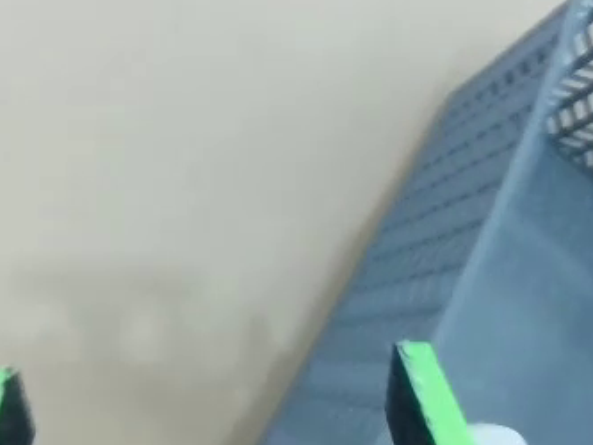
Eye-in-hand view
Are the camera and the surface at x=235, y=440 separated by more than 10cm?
yes
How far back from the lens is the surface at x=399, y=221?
29.5cm
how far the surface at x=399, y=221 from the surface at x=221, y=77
11.0cm
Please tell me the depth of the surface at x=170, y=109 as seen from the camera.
29.8cm
